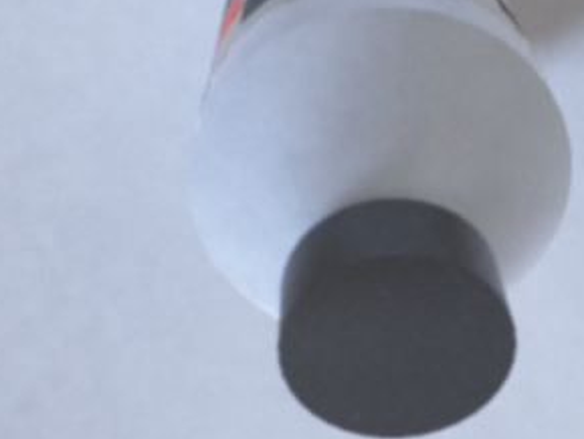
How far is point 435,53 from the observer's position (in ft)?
0.434

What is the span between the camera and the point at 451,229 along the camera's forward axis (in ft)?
0.382

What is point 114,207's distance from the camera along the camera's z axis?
0.854 feet

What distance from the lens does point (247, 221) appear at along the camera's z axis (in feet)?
0.448

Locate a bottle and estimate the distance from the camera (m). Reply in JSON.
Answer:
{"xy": [376, 158], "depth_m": 0.125}

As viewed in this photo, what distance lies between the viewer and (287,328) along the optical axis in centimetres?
11.5

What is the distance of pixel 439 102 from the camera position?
12.9 cm
